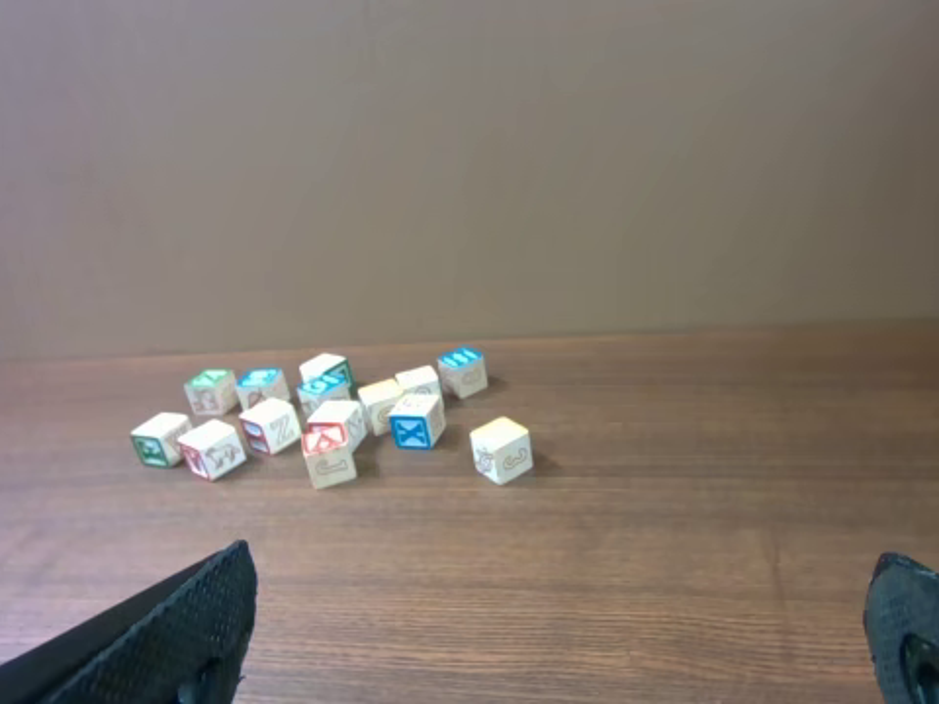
Can you see if the bird cube at (x=212, y=450) is left of the fingertips? Answer yes or no.
Yes.

